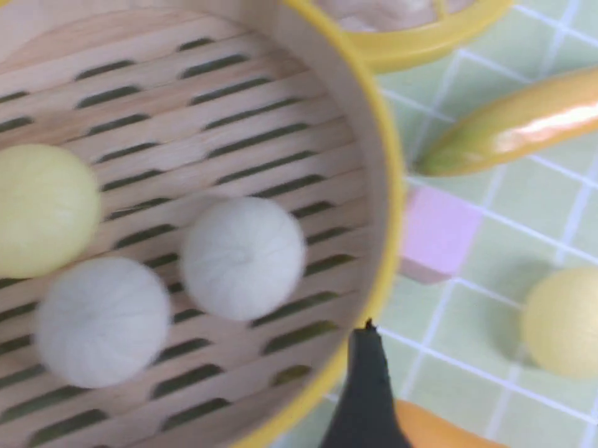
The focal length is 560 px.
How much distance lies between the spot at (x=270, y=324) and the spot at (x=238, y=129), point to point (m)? 0.09 m
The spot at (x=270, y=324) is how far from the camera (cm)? 25 cm
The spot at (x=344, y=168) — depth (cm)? 26 cm
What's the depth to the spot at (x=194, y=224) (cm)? 23 cm
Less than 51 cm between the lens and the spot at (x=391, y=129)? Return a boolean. true
